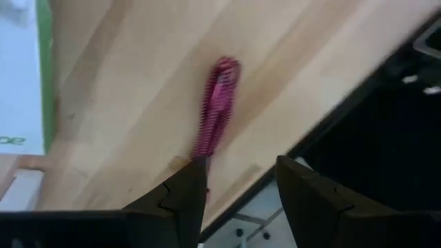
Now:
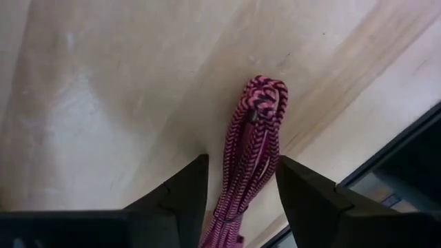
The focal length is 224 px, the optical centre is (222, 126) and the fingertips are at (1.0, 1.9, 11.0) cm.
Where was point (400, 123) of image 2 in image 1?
[320, 111]
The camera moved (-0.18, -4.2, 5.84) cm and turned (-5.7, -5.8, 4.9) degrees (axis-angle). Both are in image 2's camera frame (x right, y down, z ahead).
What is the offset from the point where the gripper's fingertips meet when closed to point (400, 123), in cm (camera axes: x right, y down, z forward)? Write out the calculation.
In image 1: (320, 111)
Lens distortion: small
Corrected for the turn = (320, 111) rotated by (5.7, 5.8, -4.9) degrees = (347, 77)
Shift in x = 347 − 400 = -53 px
Pixels from centre = 347 − 222 = 125 px
Depth = (focal length × move right − pixels from centre × move ahead) / shift = (224 × (-0.18) − 125 × 5.84) / (-53) = (-40.32 − 730) / (-53) = -770.32 / (-53) = 14.5 cm
Right of the camera ≈ 11.7 cm
Down from the camera ≈ -0.2 cm
From the fingertips = (right, down, depth) − fingertips = (11.7, -0.2, 14.5) − (1.0, 1.9, 11.0) = (10.7, -2.1, 3.5) cm
Is that point where the fingertips would close? no
